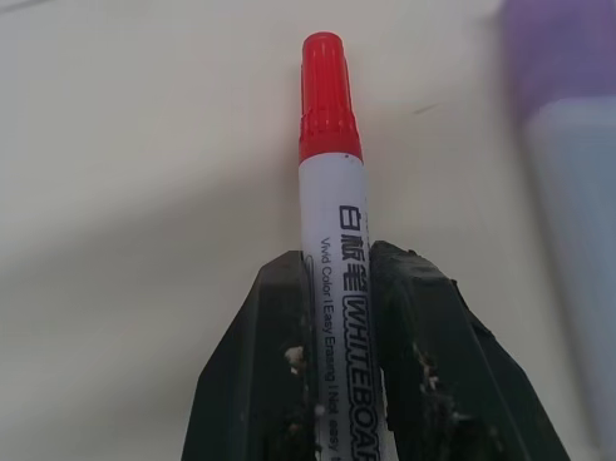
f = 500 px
Seen from the camera, pixel <438, 93> lies at a depth of 13 cm.
For pixel <226, 237> versus pixel <417, 371>, the deeper object is pixel <226, 237>.
The range from the camera to pixel <315, 64> is 12 cm.
The distance separating pixel <334, 120> and pixel <226, 237> is roughly 4 cm.
Relative to the camera, pixel <254, 227> sits at a depth of 12 cm.
